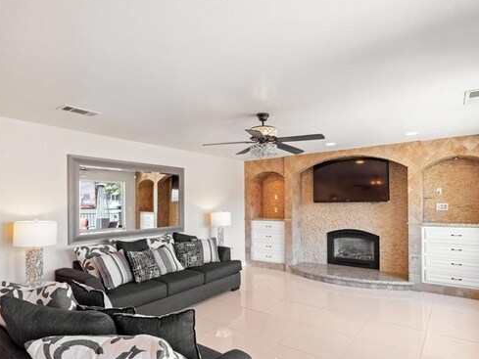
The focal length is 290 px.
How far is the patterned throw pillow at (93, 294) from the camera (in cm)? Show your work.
Edges: (72, 291), (113, 306)
Physical span ≈ 28.5 cm
Span in pixels = √((113 − 72)² + (306 − 291)²) = 44 px
Distance = focal length × physical span ÷ span in pixels = 290 × 28.5 ÷ 44 = 187.8 cm
